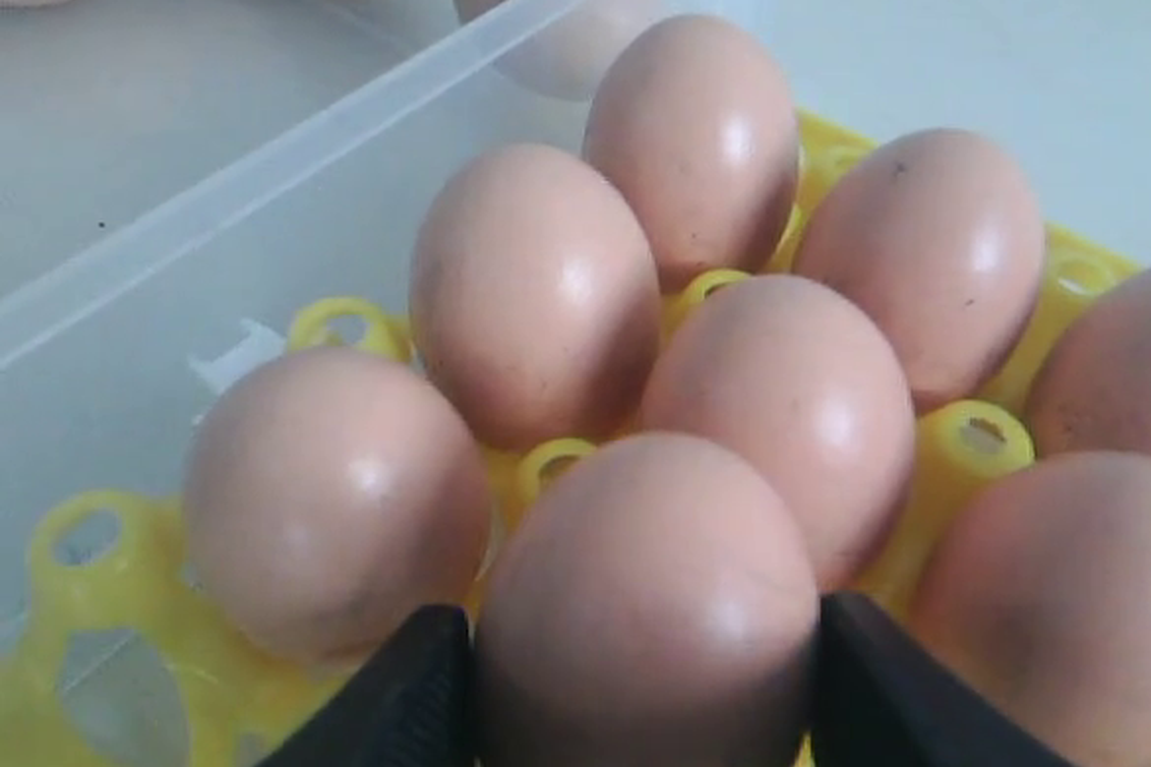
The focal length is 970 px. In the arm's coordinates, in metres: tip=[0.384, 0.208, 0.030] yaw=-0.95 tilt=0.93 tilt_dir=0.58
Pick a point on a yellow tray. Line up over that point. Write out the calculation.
Yellow tray: at (941, 490)
Where the gripper would land: (639, 674)
Error right in the image ≈ 0.046 m
Error up in the image ≈ 0.032 m
Image right, in the arm's axes = (cos(yaw), sin(yaw)) = (cos(-0.95), sin(-0.95)) = (0.582, -0.813)
Image up, in the arm's axes = (-sin(yaw), cos(yaw)) = (0.813, 0.582)
Move = error right · image right + error up · image up = 0.046 · (0.582, -0.813) + 0.032 · (0.813, 0.582) = (0.053, -0.019) m
New position = tip + move = (0.384, 0.208) + (0.053, -0.019) = (0.437, 0.189) m
Distance to move = √(0.053² + (-0.019)²) = 0.056 m
Already lined up (within 0.02 m)? 0.056 ≥ 0.02, so no
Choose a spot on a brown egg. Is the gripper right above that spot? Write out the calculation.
Brown egg: at (646, 590)
Where the gripper would land: (639, 674)
Error right in the image ≈ -0.003 m
Error up in the image ≈ -0.002 m
Image right, in the arm's axes = (cos(yaw), sin(yaw)) = (cos(-0.95), sin(-0.95)) = (0.582, -0.813)
Image up, in the arm's axes = (-sin(yaw), cos(yaw)) = (0.813, 0.582)
Move = error right · image right + error up · image up = -0.003 · (0.582, -0.813) + (-0.002) · (0.813, 0.582) = (-0.003, 0.001) m
New position = tip + move = (0.384, 0.208) + (-0.003, 0.001) = (0.381, 0.209) m
Distance to move = √((-0.003)² + 0.001²) = 0.003 m
Lined up (within 0.02 m)? 0.003 < 0.02, so yes
